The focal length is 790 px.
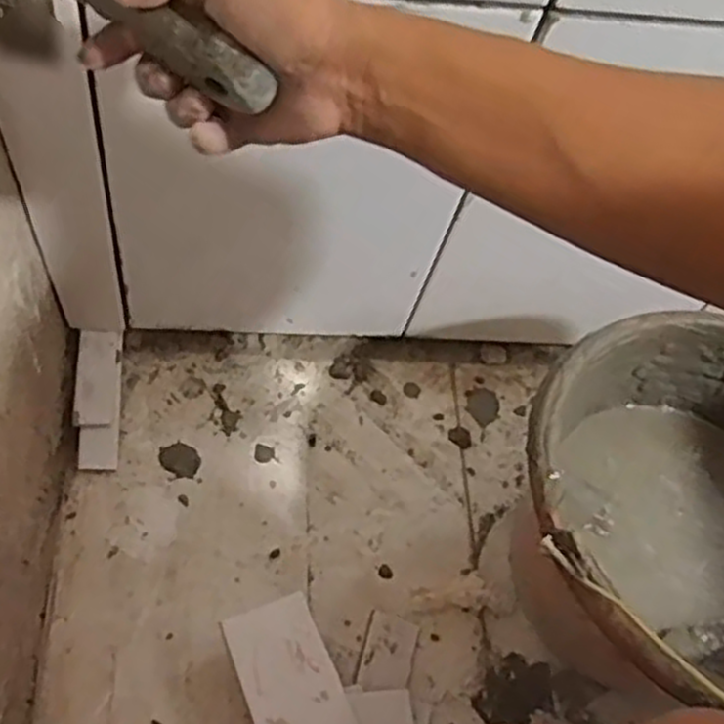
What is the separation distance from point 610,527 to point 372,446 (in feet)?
0.69

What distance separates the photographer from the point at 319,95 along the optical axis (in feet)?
1.05

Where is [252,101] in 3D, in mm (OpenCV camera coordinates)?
(-45, -108, 321)

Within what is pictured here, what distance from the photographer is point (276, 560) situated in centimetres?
65.1

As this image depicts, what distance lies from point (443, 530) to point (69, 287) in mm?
381

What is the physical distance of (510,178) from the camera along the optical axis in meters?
0.32

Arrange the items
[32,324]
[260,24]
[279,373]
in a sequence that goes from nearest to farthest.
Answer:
1. [260,24]
2. [32,324]
3. [279,373]

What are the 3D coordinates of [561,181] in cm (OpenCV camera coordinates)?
(7.7, -7.1, 31.7)

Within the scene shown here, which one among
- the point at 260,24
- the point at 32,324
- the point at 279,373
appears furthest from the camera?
the point at 279,373

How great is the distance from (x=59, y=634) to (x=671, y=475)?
1.622ft

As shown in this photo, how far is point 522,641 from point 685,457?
19.7 centimetres

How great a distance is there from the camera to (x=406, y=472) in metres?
0.71

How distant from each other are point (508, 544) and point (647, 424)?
0.15 m

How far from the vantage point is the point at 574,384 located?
55.0 centimetres

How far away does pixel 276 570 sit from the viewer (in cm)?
64.7

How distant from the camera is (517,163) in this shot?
1.043 feet

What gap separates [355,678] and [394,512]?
0.466ft

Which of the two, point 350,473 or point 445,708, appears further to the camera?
point 350,473

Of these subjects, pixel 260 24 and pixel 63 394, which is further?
pixel 63 394

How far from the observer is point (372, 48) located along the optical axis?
310mm

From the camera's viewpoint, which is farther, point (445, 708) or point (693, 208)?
point (445, 708)

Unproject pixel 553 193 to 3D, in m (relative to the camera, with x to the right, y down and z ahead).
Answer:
(0.075, -0.067, 0.322)

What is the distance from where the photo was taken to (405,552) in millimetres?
675
